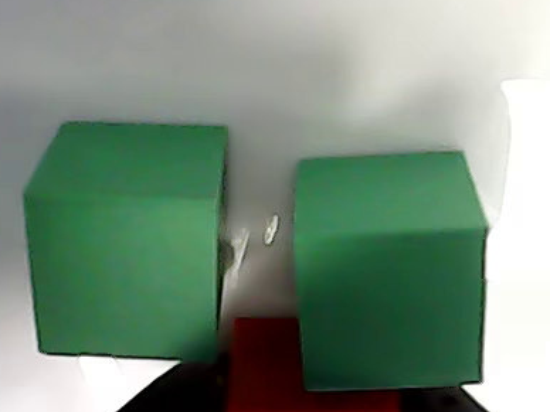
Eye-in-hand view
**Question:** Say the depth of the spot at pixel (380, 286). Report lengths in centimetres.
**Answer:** Approx. 8.5 cm

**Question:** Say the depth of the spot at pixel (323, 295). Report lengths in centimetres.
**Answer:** Approx. 8.5 cm

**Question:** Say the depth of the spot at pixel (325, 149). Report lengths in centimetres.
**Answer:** Approx. 9.9 cm

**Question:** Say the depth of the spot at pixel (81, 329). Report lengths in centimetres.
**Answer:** Approx. 8.5 cm

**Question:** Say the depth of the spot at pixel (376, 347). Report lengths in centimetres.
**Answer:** Approx. 8.7 cm

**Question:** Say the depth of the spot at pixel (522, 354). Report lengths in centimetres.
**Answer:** Approx. 11.3 cm

